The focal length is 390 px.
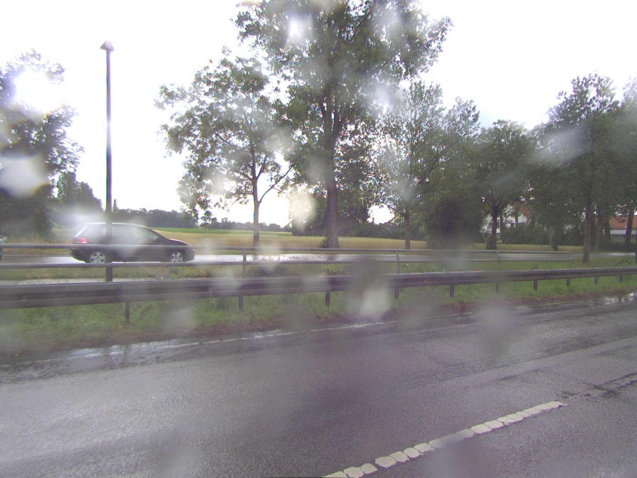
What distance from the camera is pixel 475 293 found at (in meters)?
10.5

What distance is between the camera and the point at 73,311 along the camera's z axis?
6.75 m

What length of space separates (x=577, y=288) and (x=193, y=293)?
11.8 m

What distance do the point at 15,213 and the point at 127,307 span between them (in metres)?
5.57

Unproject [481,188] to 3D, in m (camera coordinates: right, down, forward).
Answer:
(17.05, -5.06, 41.60)

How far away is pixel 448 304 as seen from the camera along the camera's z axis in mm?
9161

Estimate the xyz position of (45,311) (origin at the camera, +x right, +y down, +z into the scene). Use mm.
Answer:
(-4649, 1184, 6549)

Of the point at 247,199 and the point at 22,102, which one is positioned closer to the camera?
the point at 22,102

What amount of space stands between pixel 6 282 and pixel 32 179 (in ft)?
1.99

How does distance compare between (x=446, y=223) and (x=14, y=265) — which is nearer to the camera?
(x=14, y=265)

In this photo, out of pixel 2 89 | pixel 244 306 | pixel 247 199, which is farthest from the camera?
pixel 247 199

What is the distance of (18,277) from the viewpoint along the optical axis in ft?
6.49

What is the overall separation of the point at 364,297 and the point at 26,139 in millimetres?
7866

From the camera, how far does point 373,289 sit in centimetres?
1041

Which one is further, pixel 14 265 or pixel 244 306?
pixel 244 306

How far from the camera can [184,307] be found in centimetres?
749

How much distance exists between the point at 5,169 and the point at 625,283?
59.0 ft

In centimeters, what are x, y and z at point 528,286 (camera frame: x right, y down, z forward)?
(646, 141, 1223)

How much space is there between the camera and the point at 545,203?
2861 cm

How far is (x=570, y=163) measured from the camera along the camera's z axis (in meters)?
27.8

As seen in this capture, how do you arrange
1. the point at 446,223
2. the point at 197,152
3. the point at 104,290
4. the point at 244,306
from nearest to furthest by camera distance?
1. the point at 104,290
2. the point at 244,306
3. the point at 197,152
4. the point at 446,223

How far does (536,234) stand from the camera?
7691 cm

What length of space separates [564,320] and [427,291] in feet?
10.3
